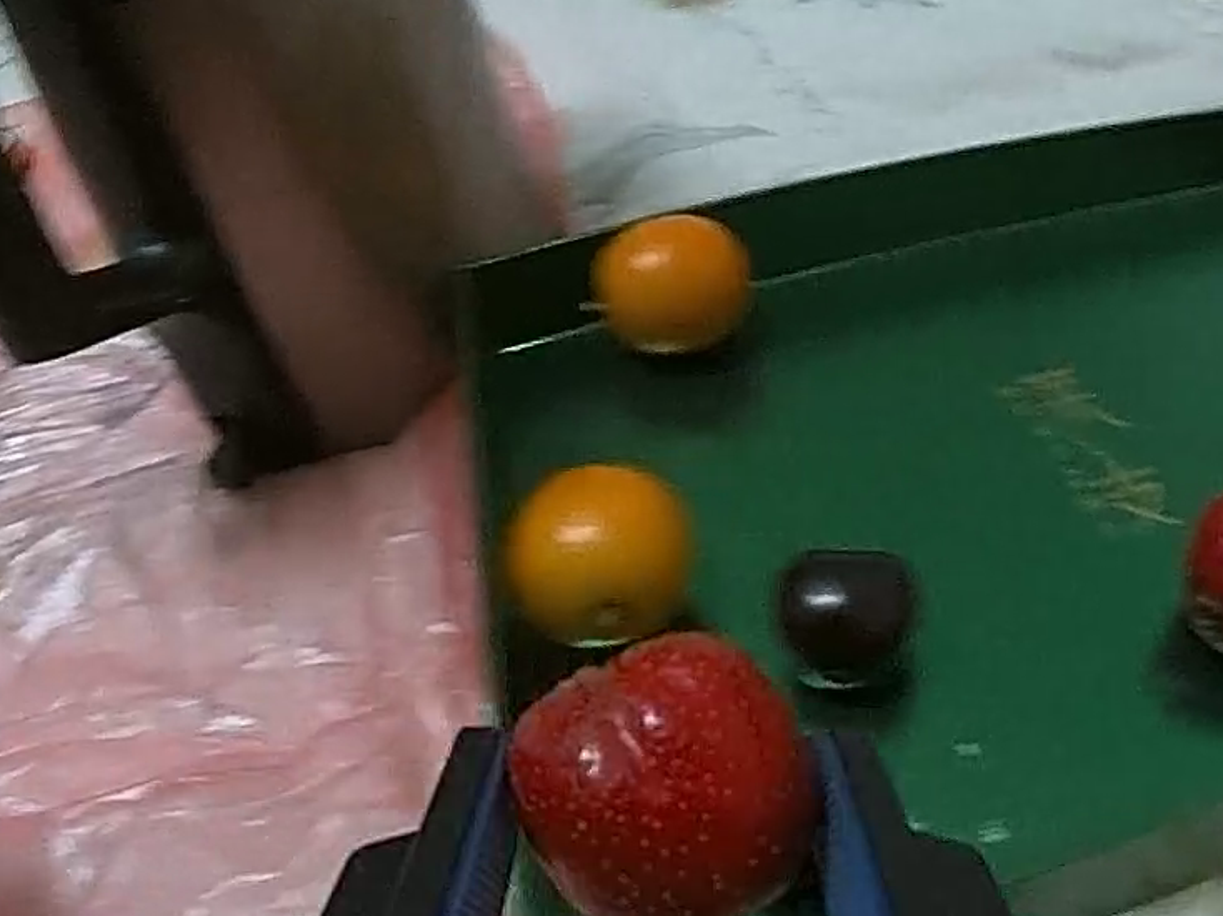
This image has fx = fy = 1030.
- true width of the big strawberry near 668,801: 3.1 cm
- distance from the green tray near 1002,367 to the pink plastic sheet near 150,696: 23.4 cm
